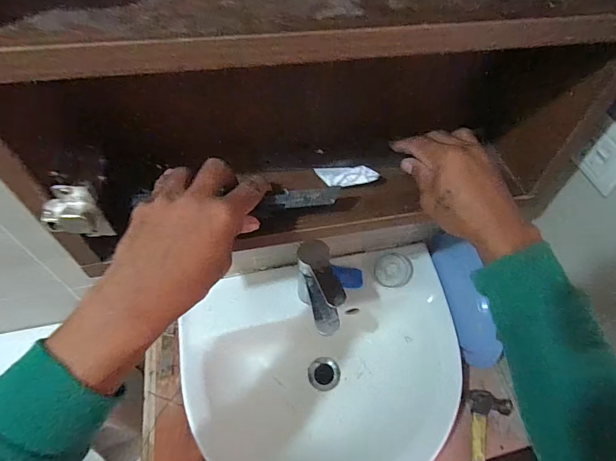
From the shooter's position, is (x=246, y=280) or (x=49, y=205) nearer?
(x=49, y=205)

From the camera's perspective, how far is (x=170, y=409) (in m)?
0.67

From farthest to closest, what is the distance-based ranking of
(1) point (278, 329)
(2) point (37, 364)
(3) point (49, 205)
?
(1) point (278, 329) > (3) point (49, 205) > (2) point (37, 364)

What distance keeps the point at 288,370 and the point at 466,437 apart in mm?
332

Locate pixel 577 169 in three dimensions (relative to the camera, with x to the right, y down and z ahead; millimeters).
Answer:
(339, -77, 452)

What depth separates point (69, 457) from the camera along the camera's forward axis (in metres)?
0.26

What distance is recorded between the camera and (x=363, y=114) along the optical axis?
454 mm

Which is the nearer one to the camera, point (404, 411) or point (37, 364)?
point (37, 364)

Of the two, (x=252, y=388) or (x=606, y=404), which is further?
(x=252, y=388)

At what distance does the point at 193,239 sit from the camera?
0.29 meters

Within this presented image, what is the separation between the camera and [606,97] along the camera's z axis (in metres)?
0.32

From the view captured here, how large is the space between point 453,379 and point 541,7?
0.55m

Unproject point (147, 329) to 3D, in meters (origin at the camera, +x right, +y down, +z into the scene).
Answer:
(-0.109, 0.068, 0.273)

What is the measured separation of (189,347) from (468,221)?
495 mm

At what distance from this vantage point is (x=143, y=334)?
0.27m

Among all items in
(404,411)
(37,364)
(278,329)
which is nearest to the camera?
(37,364)

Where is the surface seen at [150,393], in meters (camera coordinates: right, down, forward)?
(-0.269, 0.282, 0.688)

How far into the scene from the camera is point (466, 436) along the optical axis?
24.82 inches

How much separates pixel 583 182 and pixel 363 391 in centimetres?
49.3

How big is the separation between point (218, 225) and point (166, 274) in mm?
51

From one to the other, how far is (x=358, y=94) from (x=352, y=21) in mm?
207

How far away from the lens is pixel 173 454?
0.64m

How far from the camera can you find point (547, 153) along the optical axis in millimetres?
380
